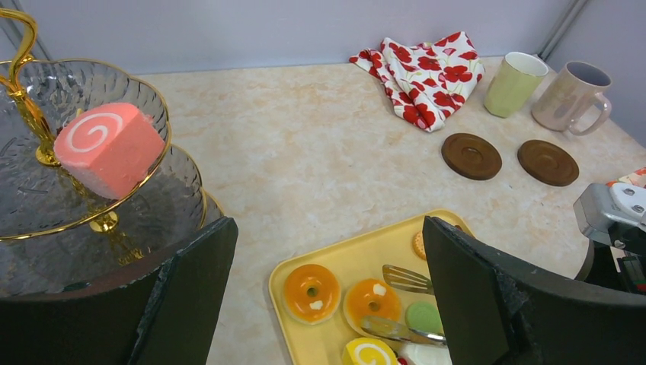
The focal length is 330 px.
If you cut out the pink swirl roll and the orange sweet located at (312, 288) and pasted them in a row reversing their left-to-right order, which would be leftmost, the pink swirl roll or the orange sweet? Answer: the orange sweet
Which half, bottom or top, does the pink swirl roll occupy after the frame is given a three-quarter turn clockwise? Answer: bottom
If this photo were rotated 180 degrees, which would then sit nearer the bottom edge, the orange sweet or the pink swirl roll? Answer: the pink swirl roll
